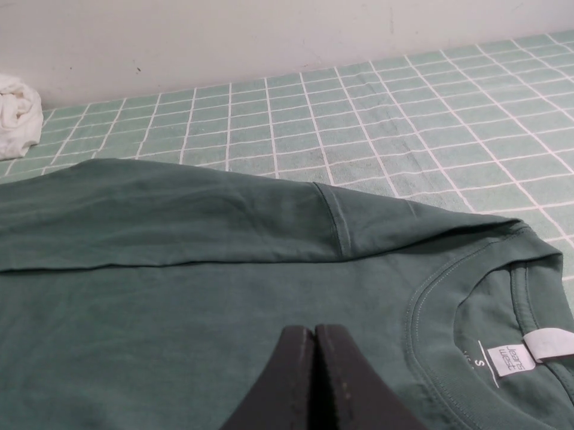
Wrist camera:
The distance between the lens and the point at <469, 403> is 26.9 cm.
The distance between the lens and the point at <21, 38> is 70.3 cm.
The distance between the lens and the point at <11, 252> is 43.9 cm.
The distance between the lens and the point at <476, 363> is 29.1 cm.
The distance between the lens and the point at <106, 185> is 50.3 cm.
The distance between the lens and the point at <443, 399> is 27.3 cm.
